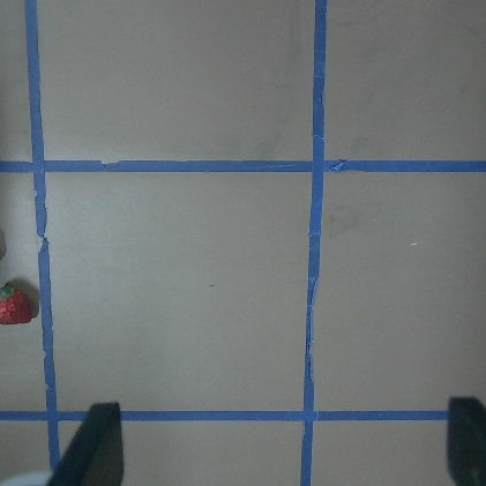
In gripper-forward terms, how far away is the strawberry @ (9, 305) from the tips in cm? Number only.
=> 29.5
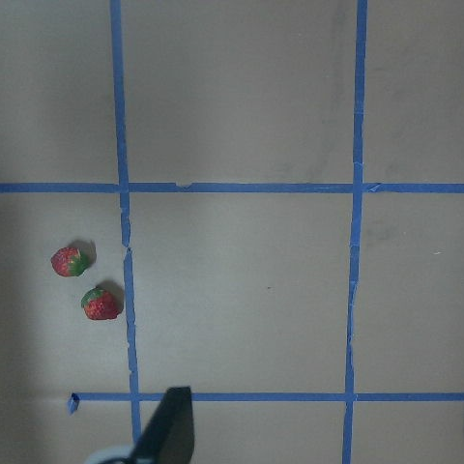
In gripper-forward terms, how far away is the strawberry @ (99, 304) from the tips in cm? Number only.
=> 29.5
